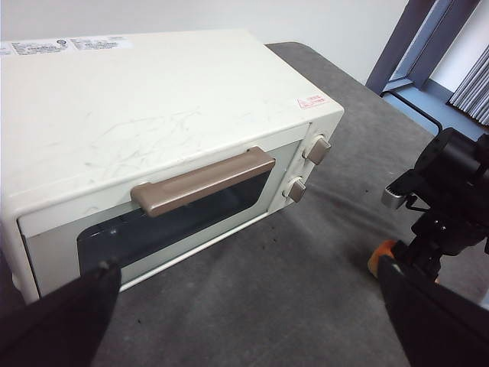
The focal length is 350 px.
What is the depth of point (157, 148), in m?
0.285
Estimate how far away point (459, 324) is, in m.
0.078
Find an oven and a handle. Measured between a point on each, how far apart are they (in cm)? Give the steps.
Oven: at (153, 115), depth ~ 31.4 cm
Handle: at (202, 181), depth ~ 29.0 cm
Difference across the image ~ 7.7 cm
Depth difference = 31.4 - 29.0 = 2.4 cm
Total distance = sqrt(difference across the image**2 + depth difference**2) = sqrt(7.7**2 + 2.4**2) = 8.1 cm
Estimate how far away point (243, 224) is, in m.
0.501
